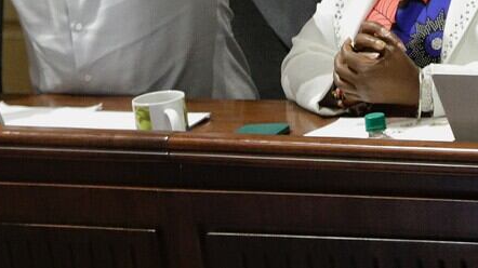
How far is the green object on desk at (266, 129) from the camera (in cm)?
616.0
